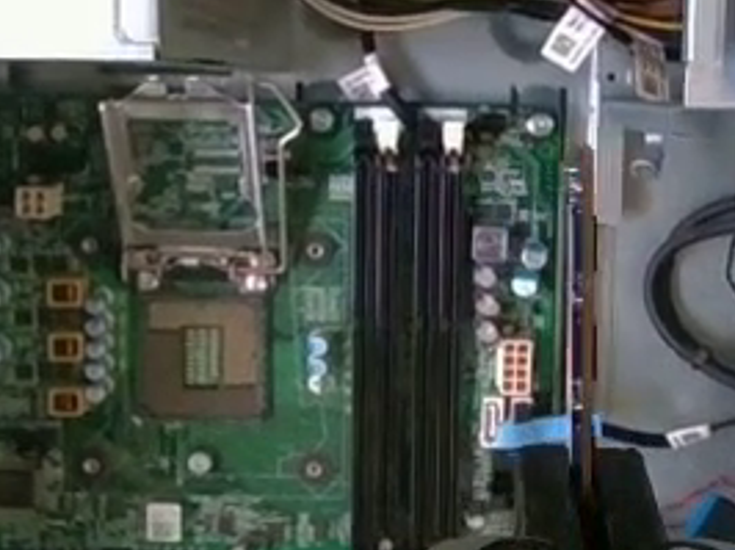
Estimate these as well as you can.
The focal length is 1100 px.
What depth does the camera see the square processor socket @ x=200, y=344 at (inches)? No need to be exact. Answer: 14
